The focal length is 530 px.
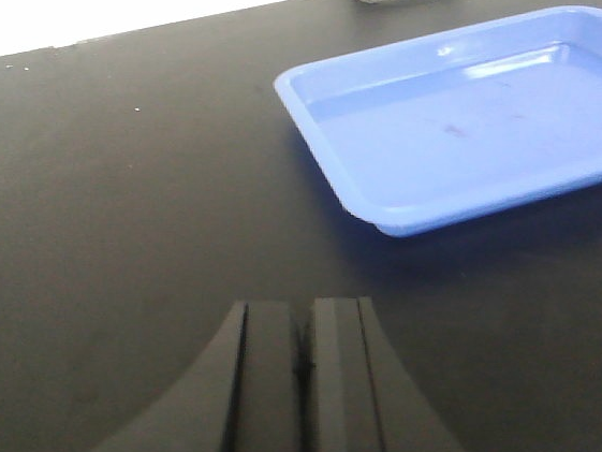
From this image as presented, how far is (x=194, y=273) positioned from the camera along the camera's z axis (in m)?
0.332

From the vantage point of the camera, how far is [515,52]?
51.8 cm

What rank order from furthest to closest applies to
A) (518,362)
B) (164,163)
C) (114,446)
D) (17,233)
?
(164,163), (17,233), (518,362), (114,446)

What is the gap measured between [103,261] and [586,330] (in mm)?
287

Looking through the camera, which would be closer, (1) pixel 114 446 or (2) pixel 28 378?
(1) pixel 114 446

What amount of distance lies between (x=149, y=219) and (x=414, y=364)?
0.219 m

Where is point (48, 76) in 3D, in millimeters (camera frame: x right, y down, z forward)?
(-315, -187, 660)

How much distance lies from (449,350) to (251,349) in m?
0.190

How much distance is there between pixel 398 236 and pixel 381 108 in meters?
0.173

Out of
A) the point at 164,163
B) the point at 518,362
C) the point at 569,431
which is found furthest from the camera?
the point at 164,163

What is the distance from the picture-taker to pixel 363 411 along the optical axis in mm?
81

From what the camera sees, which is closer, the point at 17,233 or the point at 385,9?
the point at 17,233

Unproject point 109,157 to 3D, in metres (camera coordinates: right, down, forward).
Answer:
(-0.170, -0.061, 0.471)

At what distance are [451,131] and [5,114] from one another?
47.6 centimetres

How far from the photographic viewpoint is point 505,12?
630mm

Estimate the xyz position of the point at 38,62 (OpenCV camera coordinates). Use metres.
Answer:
(-0.352, -0.219, 0.706)

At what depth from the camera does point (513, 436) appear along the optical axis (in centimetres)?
22.8

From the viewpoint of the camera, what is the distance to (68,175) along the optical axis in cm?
45.5

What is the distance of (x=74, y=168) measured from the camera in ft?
1.522

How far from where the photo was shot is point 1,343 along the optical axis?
12.16 inches

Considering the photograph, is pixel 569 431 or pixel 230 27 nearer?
pixel 569 431

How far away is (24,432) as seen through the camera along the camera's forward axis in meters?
0.260

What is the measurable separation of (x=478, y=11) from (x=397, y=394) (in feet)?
2.178
